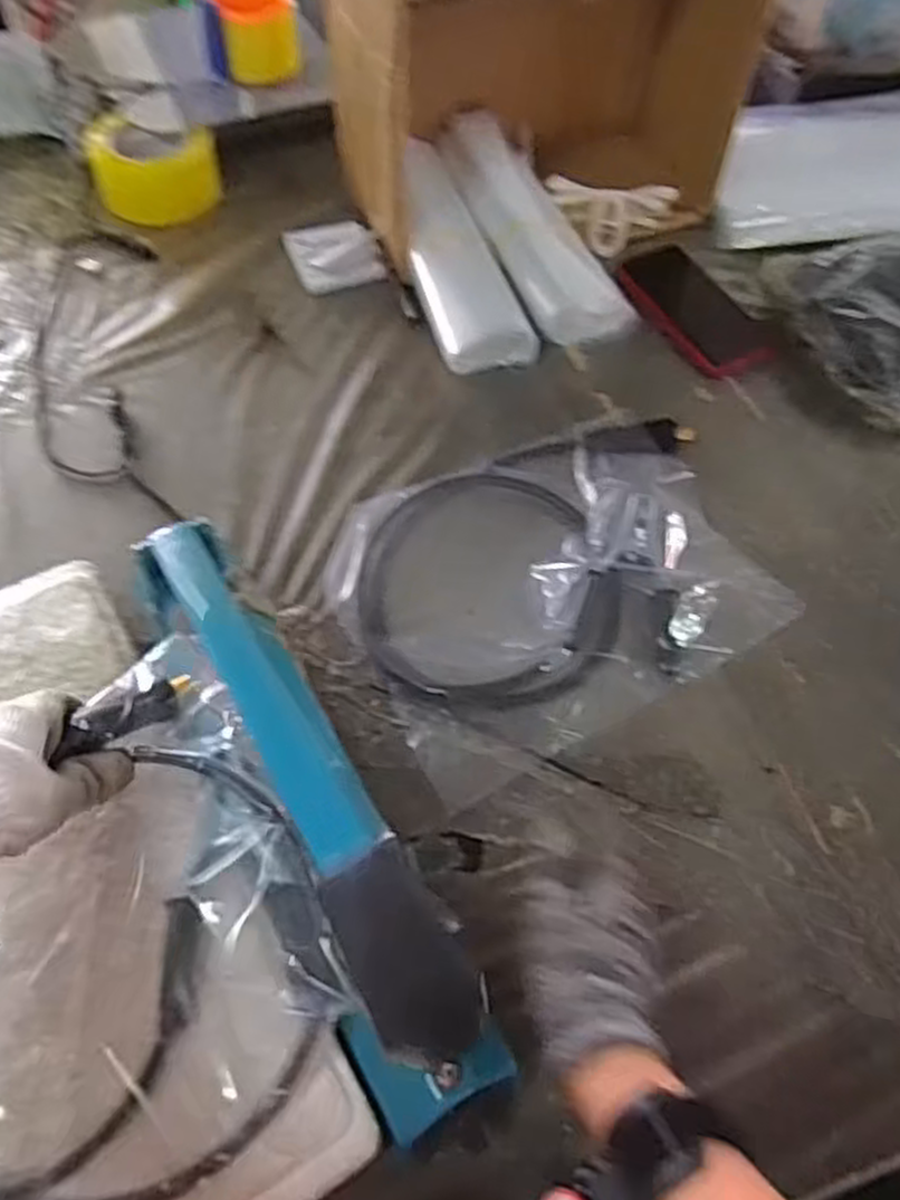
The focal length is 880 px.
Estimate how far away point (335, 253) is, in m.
0.84
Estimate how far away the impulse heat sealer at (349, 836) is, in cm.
45.7
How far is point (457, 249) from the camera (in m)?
0.81
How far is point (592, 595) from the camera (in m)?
0.65
